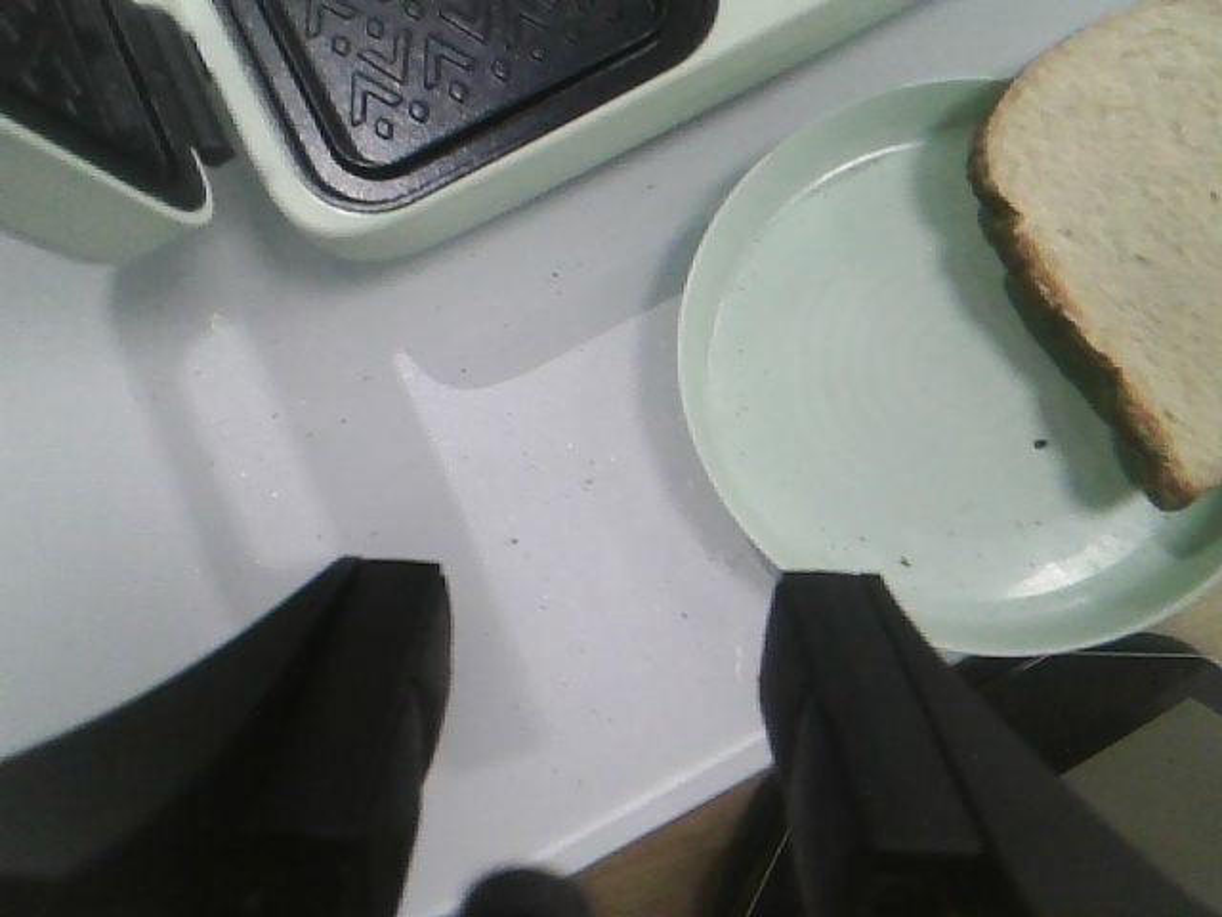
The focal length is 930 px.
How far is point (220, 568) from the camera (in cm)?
31.0
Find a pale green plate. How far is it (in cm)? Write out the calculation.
Location: (884, 425)
Endpoints: (781, 143), (1052, 650)
Span in the image = √((1052 − 781)² + (650 − 143)²) = 575 px
Real span ≈ 17.5 cm
Distance from the camera = focal length × real span / span in the image = 930 × 17.5 / 575 = 28.3 cm
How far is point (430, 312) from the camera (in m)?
0.326
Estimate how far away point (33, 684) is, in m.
0.305
